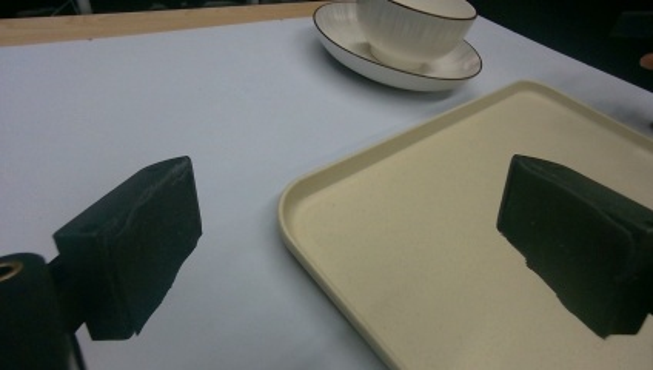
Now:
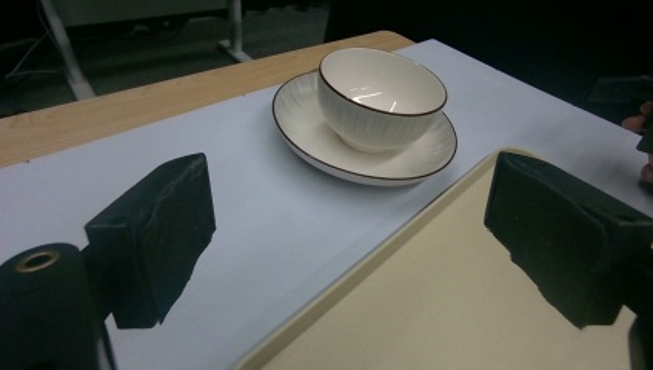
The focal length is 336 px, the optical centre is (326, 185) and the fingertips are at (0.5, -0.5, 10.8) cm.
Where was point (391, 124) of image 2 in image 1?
[427, 25]
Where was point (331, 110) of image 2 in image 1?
[371, 18]
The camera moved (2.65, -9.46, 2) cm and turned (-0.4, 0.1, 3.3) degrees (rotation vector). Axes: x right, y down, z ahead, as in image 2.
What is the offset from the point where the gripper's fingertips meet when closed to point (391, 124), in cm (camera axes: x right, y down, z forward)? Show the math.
In image 1: (427, 25)
Lens distortion: small
With the camera's turn undone = (427, 25) rotated by (0.4, -0.1, -3.3) degrees = (417, 17)
Disparity in y = 17 - 124 = -107 px
Pixels from centre = 17 - 185 = -168 px
Depth = (focal length · move down - pixels from centre · move ahead) / disparity = (336 · (-9.46) - (-168) · 2) / (-107) = (-3178.56 - (-336)) / (-107) = -2842.56 / (-107) = 26.6 cm
Right of the camera = (x - centre x) · depth / focal length = (391 - 326) · 26.6 / 336 = 5.1 cm
Down from the camera = (y - centre y) · depth / focal length = (124 - 185) · 26.6 / 336 = -4.8 cm
Offset = (right, down, depth) - fingertips = (5.1, -4.8, 26.6) - (0.5, -0.5, 10.8) = (4.6, -4.3, 15.8) cm
Would the fingertips close on that exact spot? no
